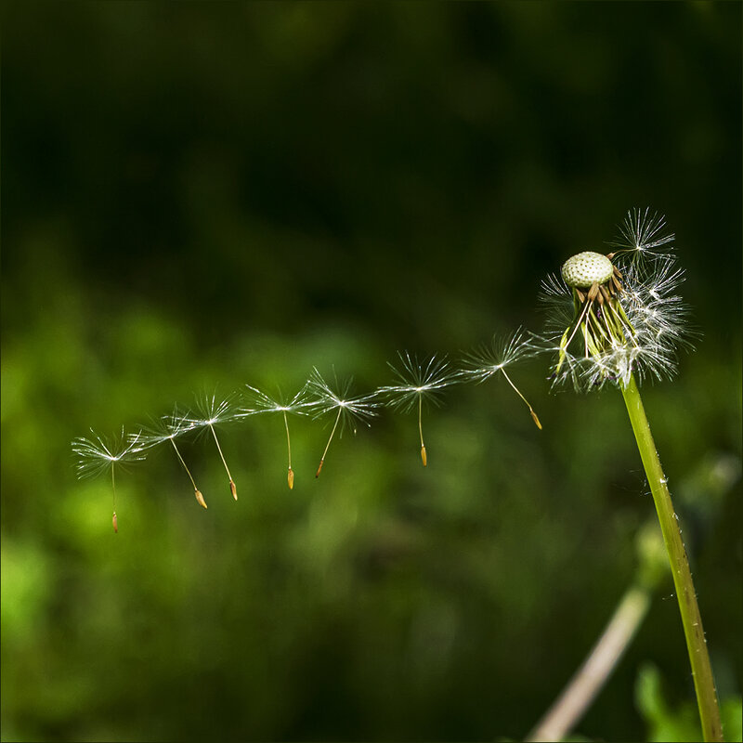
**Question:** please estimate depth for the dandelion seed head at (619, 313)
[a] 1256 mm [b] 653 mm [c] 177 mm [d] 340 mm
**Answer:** [c]

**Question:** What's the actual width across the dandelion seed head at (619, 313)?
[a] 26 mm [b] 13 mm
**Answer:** [a]

